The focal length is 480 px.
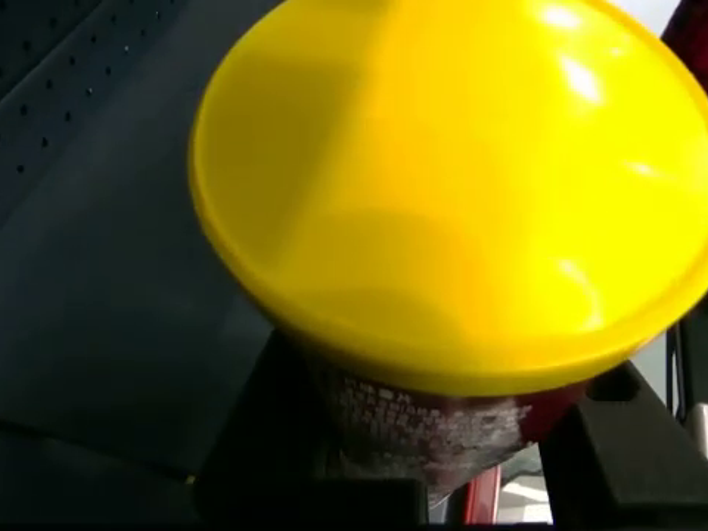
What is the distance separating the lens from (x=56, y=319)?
273 millimetres

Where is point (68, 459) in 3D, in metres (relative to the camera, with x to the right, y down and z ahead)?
(-0.132, 0.090, 0.235)

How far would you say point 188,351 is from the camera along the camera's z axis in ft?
0.87

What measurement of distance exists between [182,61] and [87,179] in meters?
0.14

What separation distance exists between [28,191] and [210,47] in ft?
0.60

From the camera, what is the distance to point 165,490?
22.9 cm

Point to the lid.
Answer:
[468,192]

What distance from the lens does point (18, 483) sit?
0.754 ft

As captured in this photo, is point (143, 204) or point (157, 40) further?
point (157, 40)

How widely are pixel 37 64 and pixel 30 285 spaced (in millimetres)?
145

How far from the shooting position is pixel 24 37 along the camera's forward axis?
31.3cm

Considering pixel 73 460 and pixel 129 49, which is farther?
pixel 129 49

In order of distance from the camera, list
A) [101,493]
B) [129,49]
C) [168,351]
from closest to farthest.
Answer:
[101,493] < [168,351] < [129,49]

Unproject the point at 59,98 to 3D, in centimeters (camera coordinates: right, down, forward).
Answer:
(-19.5, -11.1, 34.3)

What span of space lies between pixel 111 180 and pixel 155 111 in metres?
0.07

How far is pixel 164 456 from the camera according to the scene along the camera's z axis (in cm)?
23.7

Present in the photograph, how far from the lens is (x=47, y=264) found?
0.960 feet

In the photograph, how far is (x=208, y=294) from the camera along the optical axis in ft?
0.93
